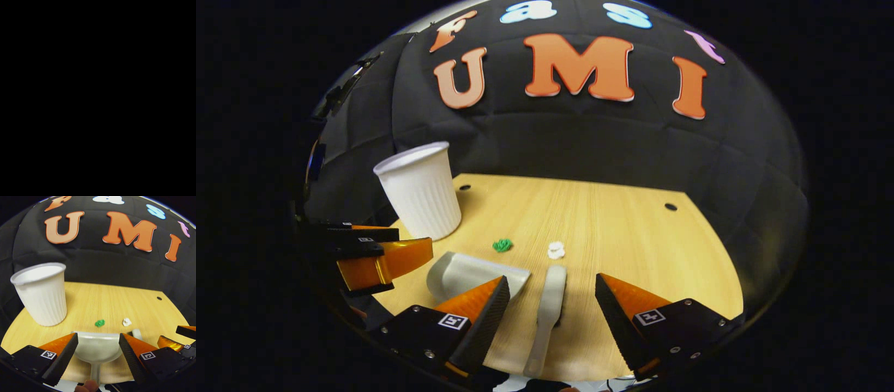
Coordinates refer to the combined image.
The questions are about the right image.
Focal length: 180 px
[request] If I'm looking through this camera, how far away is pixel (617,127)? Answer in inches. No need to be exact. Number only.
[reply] 19
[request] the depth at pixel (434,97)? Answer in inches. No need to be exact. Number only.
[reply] 19
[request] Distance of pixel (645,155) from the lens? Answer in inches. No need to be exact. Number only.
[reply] 20
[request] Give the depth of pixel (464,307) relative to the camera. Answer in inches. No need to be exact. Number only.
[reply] 3
